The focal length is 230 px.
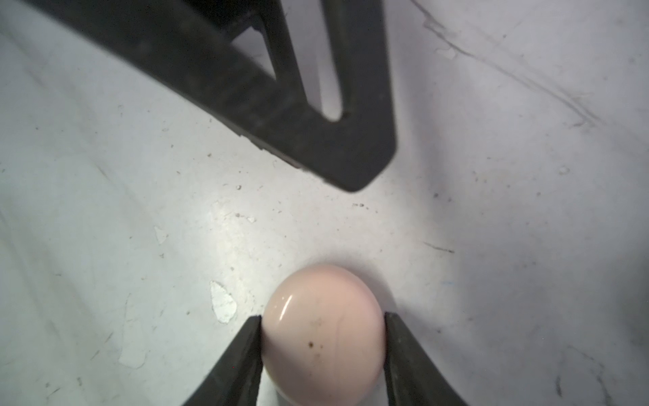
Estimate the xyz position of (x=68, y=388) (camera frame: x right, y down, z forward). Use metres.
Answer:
(-0.119, 0.084, 0.107)

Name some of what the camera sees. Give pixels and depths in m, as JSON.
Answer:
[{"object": "pale pink round charging case", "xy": [323, 334], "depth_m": 0.083}]

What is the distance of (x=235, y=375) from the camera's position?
6.6cm

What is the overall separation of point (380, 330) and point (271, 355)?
4.1cm

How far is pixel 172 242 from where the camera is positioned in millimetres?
115

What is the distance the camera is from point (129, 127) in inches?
5.03

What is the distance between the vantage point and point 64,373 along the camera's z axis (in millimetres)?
108

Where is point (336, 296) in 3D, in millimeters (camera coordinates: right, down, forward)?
(6, 35, 86)

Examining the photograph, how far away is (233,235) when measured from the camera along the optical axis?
0.113 metres

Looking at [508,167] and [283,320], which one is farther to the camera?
[508,167]

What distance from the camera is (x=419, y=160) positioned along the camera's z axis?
0.112 m

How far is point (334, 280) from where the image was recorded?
88 millimetres

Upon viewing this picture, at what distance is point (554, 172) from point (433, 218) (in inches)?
2.34

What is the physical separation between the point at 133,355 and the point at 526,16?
0.253 metres

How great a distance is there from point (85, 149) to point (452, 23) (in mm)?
213

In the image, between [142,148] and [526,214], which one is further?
[142,148]

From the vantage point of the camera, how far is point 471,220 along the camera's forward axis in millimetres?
105
